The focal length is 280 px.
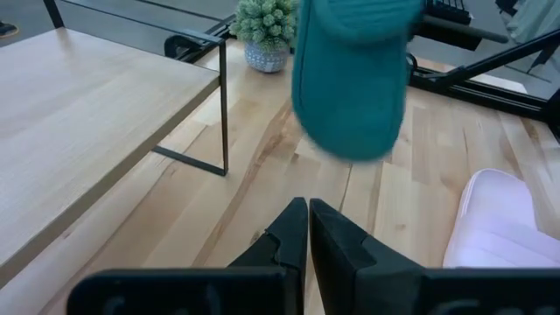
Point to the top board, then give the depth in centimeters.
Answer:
(79, 114), 20.8 centimeters

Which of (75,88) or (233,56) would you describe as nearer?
(75,88)

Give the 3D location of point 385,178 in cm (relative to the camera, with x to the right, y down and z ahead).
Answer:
(14.8, 2.5, 40.7)

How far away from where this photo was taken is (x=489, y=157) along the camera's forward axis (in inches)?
18.34

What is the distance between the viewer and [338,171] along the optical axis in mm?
405

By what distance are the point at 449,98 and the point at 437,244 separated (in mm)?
383

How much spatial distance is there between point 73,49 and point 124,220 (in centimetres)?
18.1

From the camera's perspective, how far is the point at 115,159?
7.24 inches

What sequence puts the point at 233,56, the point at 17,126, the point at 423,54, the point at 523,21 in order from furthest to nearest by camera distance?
the point at 523,21 → the point at 423,54 → the point at 233,56 → the point at 17,126

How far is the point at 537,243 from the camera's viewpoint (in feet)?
0.932

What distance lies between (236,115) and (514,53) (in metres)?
0.535

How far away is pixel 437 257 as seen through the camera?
0.325m

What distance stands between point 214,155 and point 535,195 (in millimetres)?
476

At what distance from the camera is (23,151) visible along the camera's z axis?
177mm

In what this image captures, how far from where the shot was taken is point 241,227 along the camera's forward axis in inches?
12.69

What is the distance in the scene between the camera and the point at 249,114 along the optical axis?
47.9cm

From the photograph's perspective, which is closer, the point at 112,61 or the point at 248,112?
the point at 112,61

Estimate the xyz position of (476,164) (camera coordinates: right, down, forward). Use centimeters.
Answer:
(31.1, 0.7, 45.0)
